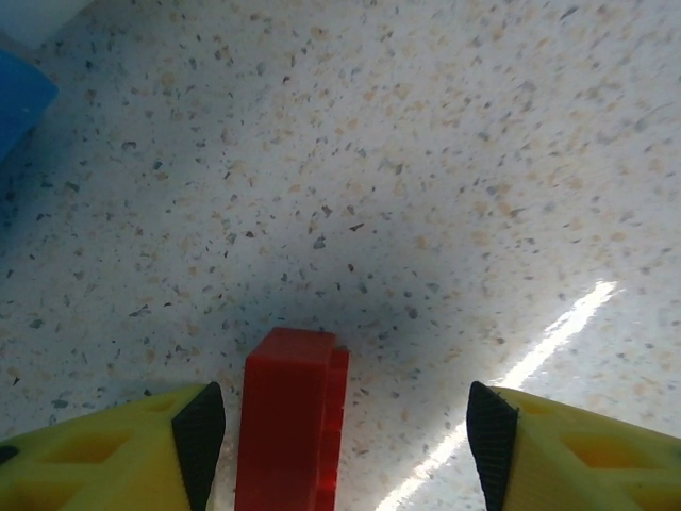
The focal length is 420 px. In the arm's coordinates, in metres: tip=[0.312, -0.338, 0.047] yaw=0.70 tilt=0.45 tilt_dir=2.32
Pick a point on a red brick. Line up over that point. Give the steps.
Red brick: pixel (288, 427)
Going straight down, the gripper lands at: (347, 389)
Offset right in the picture ≈ -0.014 m
Offset up in the picture ≈ -0.005 m
Picture right, in the arm's axes = (cos(yaw), sin(yaw)) = (cos(0.70), sin(0.70)) = (0.765, 0.644)
Picture up, in the arm's axes = (-sin(yaw), cos(yaw)) = (-0.644, 0.765)
Move = offset right × picture right + offset up × picture up = -0.014 × (0.765, 0.644) + (-0.005) × (-0.644, 0.765) = (-0.007, -0.013) m
Goal = tip + move = (0.312, -0.338) + (-0.007, -0.013) = (0.305, -0.351) m
Length of the move = √((-0.007)² + (-0.013)²) = 0.015 m
Lined up before moving (within 0.02 m)? 0.015 < 0.02, so yes
